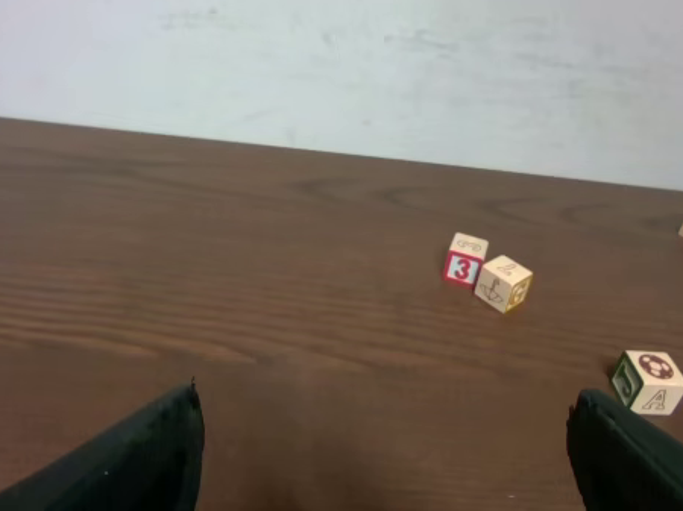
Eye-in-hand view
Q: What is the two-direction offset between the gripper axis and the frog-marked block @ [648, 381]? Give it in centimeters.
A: 16.2 to the right; 14.2 down
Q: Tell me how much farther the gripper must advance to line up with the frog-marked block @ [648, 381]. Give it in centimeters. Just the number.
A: 16.4
